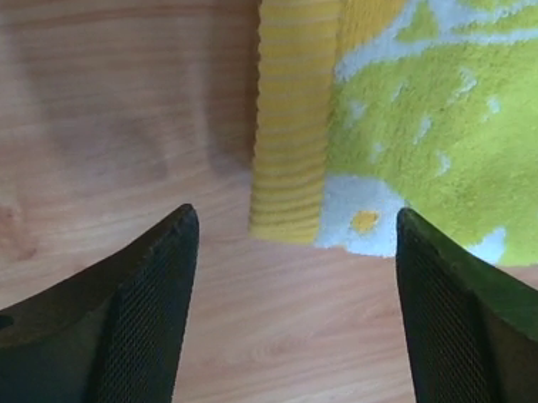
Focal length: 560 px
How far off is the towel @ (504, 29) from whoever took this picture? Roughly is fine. 14 centimetres.
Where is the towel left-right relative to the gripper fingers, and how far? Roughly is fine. 5 centimetres right.
